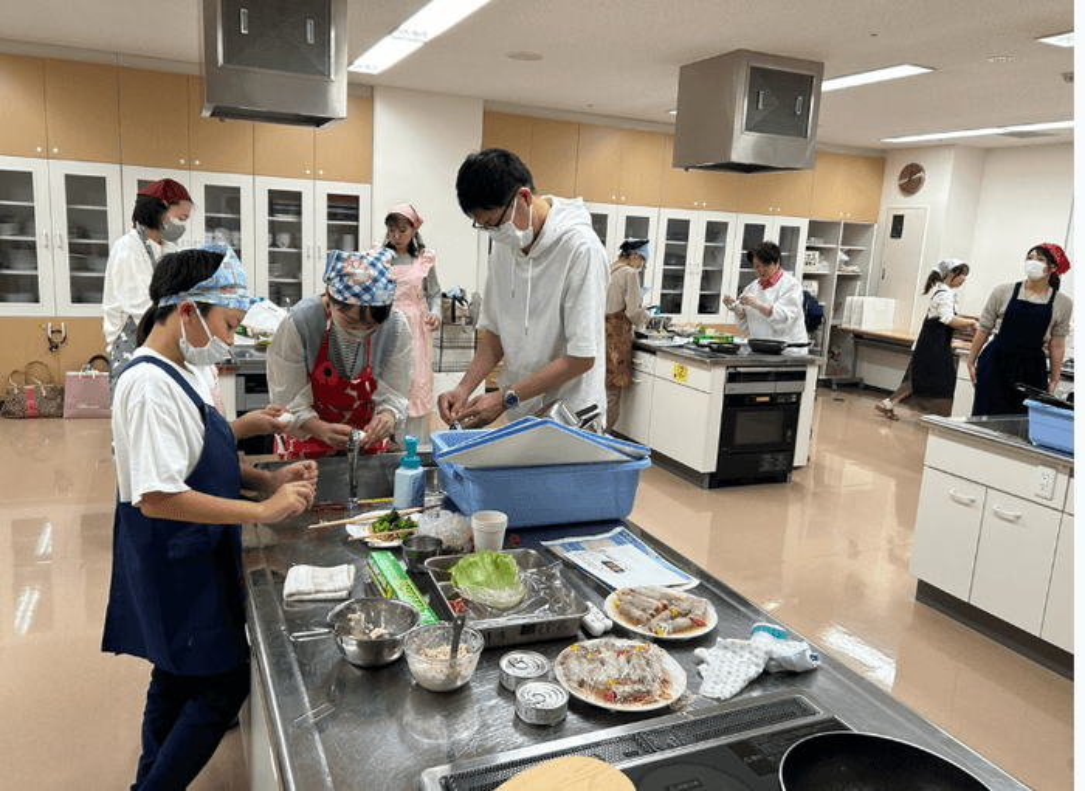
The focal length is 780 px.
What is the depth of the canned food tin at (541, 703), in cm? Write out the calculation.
Opposite edges: (515, 703), (568, 703)
Physical span ≈ 7.8 cm
Apparent span = 568 - 515 = 53 px
Distance = focal length · physical span / apparent span = 780 · 7.8 / 53 = 114.8 cm
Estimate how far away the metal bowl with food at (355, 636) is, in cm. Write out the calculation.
Opposite edges: (290, 634), (406, 634)
Physical span ≈ 20.4 cm
Apparent span = 406 - 290 = 116 px
Distance = focal length · physical span / apparent span = 780 · 20.4 / 116 = 137.2 cm
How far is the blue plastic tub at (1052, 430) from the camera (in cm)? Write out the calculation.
Opposite edges: (1026, 399), (1074, 455)
Physical span ≈ 27.6 cm
Apparent span = √((1074 - 1026)² + (455 - 399)²) = 74 px
Distance = focal length · physical span / apparent span = 780 · 27.6 / 74 = 290.9 cm
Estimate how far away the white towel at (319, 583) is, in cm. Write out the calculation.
Opposite edges: (283, 583), (354, 582)
Physical span ≈ 13.5 cm
Apparent span = √((354 - 283)² + (583 - 582)²) = 71 px
Distance = focal length · physical span / apparent span = 780 · 13.5 / 71 = 148.3 cm
